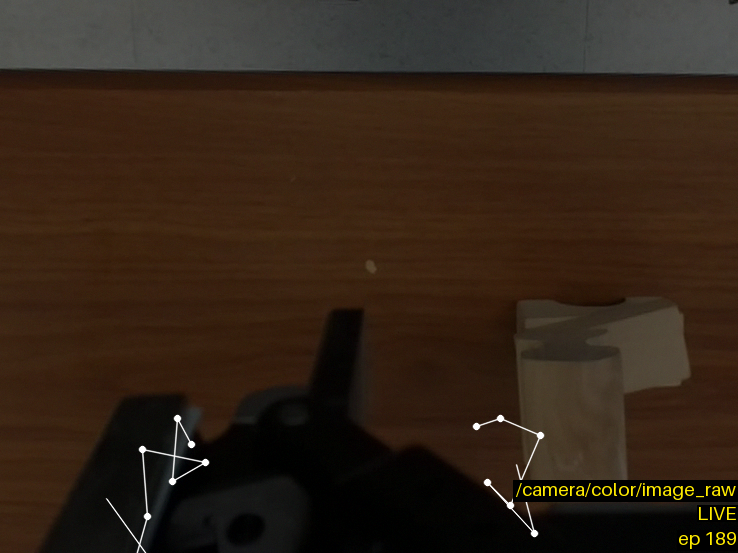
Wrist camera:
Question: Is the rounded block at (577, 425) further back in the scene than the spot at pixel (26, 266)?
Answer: No

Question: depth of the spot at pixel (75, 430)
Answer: 36.8 centimeters

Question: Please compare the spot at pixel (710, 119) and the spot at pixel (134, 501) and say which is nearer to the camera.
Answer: The spot at pixel (134, 501)

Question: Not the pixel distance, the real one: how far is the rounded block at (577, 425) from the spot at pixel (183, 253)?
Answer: 18.2 centimeters

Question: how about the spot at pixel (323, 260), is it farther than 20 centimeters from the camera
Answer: Yes

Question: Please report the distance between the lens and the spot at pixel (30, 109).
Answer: 33.3 centimeters

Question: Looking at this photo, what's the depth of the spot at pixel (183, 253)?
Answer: 34.2 centimeters

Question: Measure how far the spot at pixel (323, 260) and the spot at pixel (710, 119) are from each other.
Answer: 17.3 centimeters

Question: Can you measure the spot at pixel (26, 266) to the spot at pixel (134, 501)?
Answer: 28.3 centimeters

